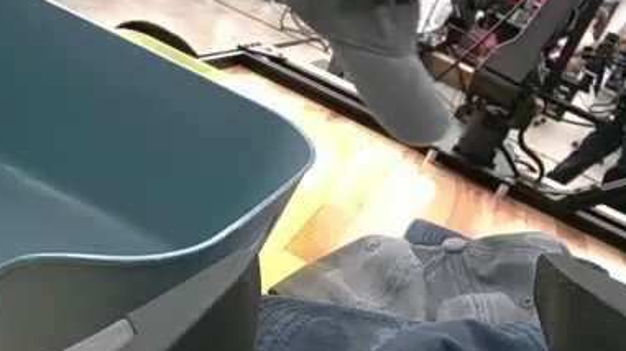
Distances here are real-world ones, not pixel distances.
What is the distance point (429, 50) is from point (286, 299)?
1649 mm

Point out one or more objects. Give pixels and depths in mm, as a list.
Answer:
- table [357,191]: 565 mm

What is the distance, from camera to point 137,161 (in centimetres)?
34.8

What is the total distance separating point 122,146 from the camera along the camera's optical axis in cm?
34.8

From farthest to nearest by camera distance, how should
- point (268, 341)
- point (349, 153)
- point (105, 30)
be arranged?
point (349, 153), point (105, 30), point (268, 341)

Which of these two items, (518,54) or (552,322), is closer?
(552,322)

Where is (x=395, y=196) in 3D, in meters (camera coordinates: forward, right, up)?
(0.590, 0.093, -0.023)

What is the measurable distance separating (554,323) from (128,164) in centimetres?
30.6

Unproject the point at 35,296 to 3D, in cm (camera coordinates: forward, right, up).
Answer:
(16.9, -8.4, -3.7)

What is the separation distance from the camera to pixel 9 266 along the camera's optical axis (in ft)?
0.532

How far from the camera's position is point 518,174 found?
2.397 feet

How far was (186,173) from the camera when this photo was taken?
338mm

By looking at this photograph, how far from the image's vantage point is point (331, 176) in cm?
57.7

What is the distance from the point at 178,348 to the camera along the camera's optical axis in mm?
68

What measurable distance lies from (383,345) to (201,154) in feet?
0.551

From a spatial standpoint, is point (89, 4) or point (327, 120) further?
point (89, 4)

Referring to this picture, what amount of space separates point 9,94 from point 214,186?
0.146 metres

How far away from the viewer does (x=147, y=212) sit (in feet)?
1.175
